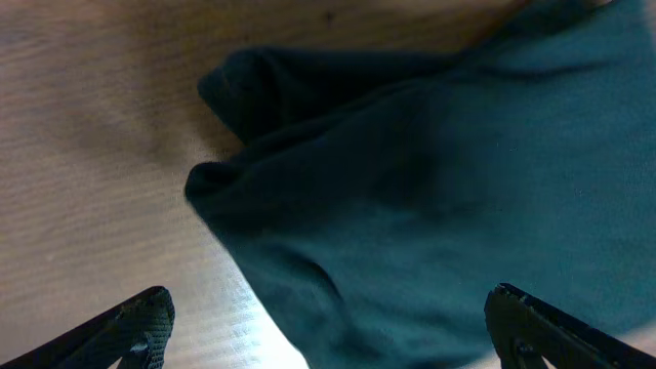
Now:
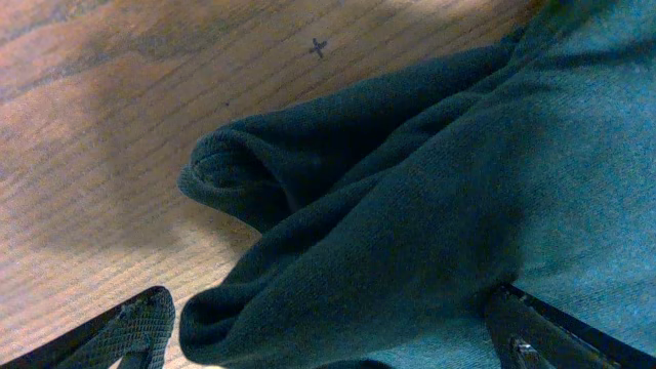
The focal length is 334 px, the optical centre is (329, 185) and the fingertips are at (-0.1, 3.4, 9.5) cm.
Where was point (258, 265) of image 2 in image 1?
[248, 157]
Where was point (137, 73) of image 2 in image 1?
out of view
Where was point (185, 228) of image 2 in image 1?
[181, 128]
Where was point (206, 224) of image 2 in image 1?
[201, 130]
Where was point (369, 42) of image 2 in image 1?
[366, 26]
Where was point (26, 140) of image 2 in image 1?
[59, 13]
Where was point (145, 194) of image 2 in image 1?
[155, 90]
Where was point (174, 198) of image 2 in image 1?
[179, 101]
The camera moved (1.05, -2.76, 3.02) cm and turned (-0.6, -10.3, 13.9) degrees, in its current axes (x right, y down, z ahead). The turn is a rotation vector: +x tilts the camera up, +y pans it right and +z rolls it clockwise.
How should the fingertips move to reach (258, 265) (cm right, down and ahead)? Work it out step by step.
Same point in image 1: (248, 157)
Lens distortion: small
Corrected for the turn = (248, 157) rotated by (0.6, 10.3, -13.9) degrees = (304, 167)
Disparity in y = 167 − 265 = -98 px
Pixels from centre = 167 − 185 = -18 px
Depth = (focal length × move down − pixels from centre × move ahead) / disparity = (334 × (-2.76) − (-18) × 3.02) / (-98) = (-921.84 − (-54.36)) / (-98) = -867.48 / (-98) = 8.9 cm
Right of the camera = (x − centre x) × depth / focal length = (258 − 329) × 8.9 / 334 = -1.9 cm
Down from the camera = (y − centre y) × depth / focal length = (265 − 185) × 8.9 / 334 = 2.1 cm
From the fingertips = (right, down, depth) − fingertips = (-1.9, 2.1, 8.9) − (-0.1, 3.4, 9.5) = (-1.8, -1.3, -0.6) cm
Is that point where the fingertips would close? maybe
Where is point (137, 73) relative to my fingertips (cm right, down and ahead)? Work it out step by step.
Same point in image 1: out of view, so can't triangulate
Estimated depth ≈ 10.5 cm
Right of the camera = (x − centre x) × depth / focal length = (137 − 329) × 10.5 / 334 = -6.0 cm
Down from the camera = (y − centre y) × depth / focal length = (73 − 185) × 10.5 / 334 = -3.5 cm
From the fingertips = (right, down, depth) − fingertips = (-6.0, -3.5, 10.5) − (-0.1, 3.4, 9.5) = (-5.9, -6.9, 1.0) cm
Is that point where the fingertips would close? no
